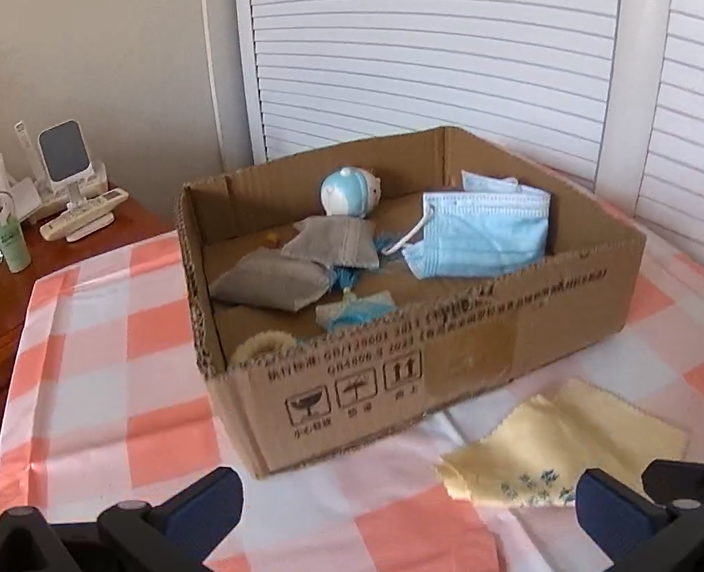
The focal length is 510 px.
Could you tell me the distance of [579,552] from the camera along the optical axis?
0.643 ft

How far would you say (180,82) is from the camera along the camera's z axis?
36.59 inches

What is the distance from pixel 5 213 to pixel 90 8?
1.441 ft

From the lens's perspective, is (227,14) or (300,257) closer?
(300,257)

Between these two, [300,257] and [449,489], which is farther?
[300,257]

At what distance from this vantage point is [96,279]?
430mm

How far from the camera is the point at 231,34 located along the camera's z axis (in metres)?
0.936

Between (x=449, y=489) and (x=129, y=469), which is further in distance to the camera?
(x=129, y=469)

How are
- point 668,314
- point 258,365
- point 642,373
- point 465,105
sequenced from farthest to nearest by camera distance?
point 465,105
point 668,314
point 642,373
point 258,365

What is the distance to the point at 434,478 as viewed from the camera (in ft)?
0.795

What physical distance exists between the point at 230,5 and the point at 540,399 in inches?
37.94

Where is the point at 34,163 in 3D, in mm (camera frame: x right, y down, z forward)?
(-526, -215, 718)

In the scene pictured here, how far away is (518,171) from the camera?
1.248 ft

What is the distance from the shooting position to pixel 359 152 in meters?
0.448

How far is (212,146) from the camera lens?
1042mm

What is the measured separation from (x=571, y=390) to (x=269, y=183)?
0.958 feet

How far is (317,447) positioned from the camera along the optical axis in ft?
0.819

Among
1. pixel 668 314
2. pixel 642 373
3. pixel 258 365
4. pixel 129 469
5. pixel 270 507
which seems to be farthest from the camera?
pixel 668 314

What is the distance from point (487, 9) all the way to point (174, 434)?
0.568 meters

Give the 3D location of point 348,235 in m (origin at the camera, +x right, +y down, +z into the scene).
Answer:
(-0.003, -0.036, 0.373)

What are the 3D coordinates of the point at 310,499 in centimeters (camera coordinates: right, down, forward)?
(-2.2, 10.4, 23.9)

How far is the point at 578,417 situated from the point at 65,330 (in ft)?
1.244

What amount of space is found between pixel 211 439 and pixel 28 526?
20.7cm
